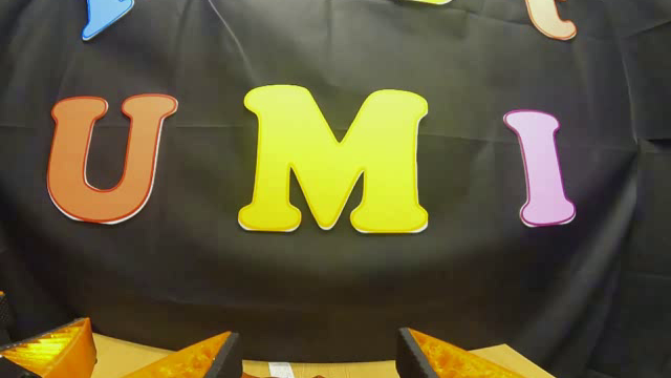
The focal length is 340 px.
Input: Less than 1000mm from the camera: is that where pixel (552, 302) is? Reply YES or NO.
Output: YES
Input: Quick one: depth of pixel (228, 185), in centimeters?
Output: 58.8cm
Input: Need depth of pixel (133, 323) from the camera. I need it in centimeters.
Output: 60.5cm
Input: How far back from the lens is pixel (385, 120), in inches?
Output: 24.9in
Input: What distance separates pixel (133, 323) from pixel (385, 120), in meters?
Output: 0.740m
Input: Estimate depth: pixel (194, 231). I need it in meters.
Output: 0.574m
